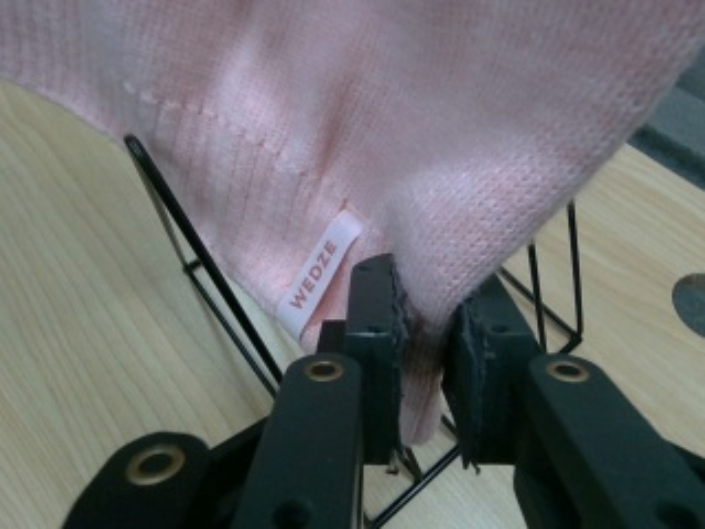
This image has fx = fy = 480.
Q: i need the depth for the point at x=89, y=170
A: 0.362m
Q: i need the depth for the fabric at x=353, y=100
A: 0.123m
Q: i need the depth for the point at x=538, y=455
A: 0.066m
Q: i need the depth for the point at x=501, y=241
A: 0.085m
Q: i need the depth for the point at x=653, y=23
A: 0.062m
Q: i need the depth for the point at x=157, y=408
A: 0.264m
